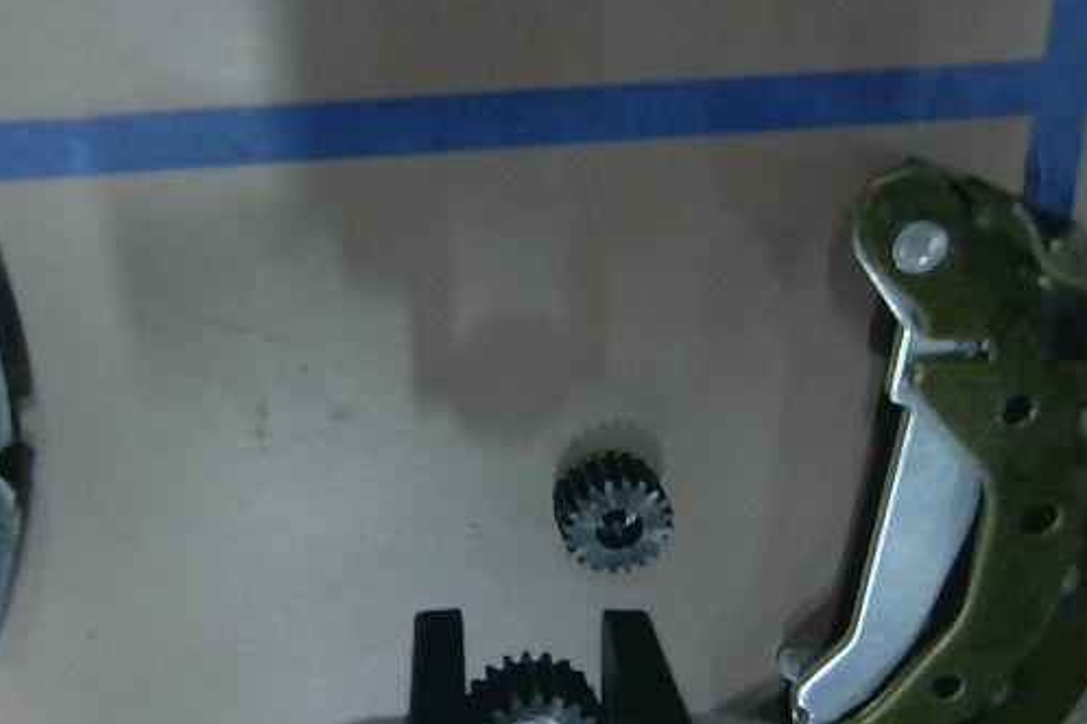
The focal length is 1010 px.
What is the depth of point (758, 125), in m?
0.171
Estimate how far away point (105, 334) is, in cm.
17.2
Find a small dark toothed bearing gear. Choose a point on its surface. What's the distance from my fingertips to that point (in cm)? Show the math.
Where the fingertips would meet: at (531, 673), depth ≈ 16.0 cm
Small dark toothed bearing gear: at (614, 515), depth ≈ 19.1 cm
Ahead = object depth − fingertip depth = 19.1 − 16.0 = 3.1 cm
Right of the fingertips ≈ 1.8 cm
Down from the fingertips ≈ -1.9 cm
Straight-line distance = √(ahead² + right² + down²) = √(3.1² + 1.8² + (-1.9)²) = 4.1 cm
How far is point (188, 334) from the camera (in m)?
0.174
